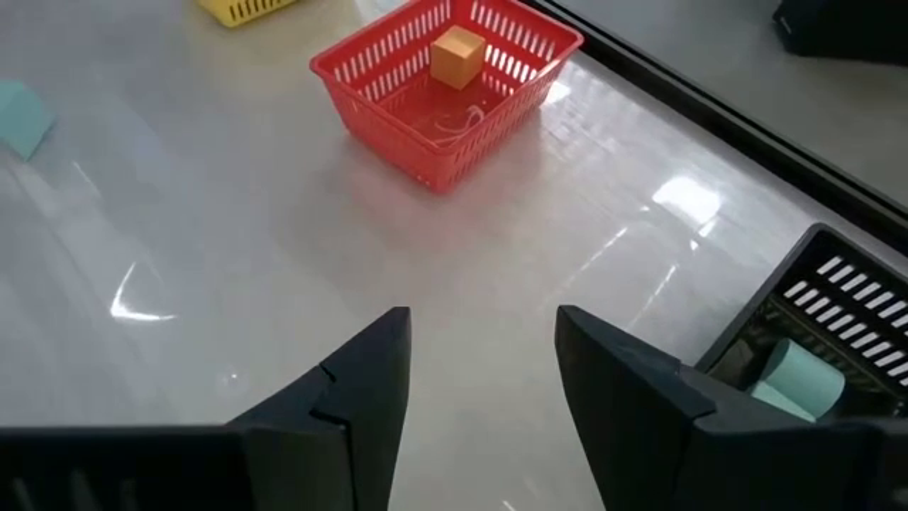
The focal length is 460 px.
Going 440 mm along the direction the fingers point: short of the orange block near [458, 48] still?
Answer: No.
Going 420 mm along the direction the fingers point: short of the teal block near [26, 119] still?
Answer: No.
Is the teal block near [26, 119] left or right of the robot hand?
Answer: Left.
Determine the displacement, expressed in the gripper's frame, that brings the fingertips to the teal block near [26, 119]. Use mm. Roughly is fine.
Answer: Left 308 mm, up 32 mm, forward 234 mm.
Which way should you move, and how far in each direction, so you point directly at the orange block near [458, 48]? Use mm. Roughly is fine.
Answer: Left 6 mm, up 78 mm.
